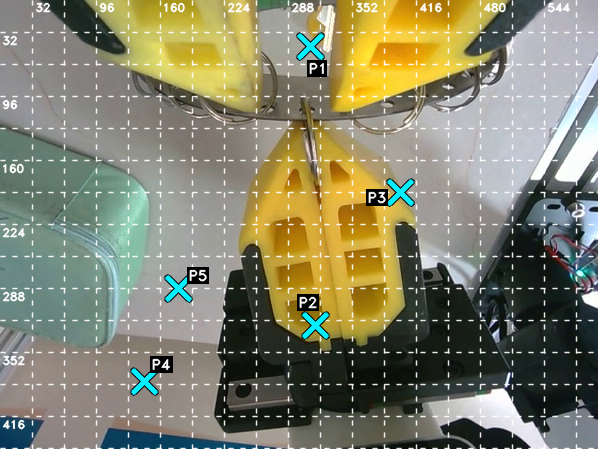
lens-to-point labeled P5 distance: 0.494 metres
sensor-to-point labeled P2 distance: 0.111 metres
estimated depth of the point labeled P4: 0.617 metres
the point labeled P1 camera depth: 0.253 metres
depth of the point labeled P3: 0.105 metres
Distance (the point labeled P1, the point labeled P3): 0.188 metres
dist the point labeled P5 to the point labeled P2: 0.422 metres
